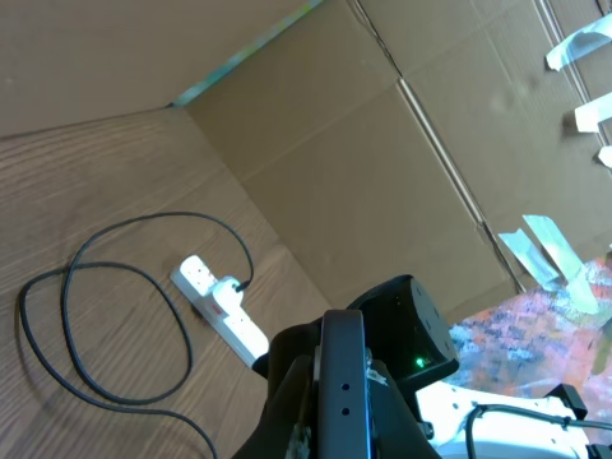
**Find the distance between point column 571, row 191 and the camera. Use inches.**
34.2 inches.

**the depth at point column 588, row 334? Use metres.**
0.989 metres.

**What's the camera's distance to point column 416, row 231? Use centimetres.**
96.7 centimetres.

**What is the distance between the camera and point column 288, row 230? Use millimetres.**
1031 millimetres.

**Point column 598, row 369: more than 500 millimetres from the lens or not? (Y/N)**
Y.

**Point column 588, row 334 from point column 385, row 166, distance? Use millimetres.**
683 millimetres.

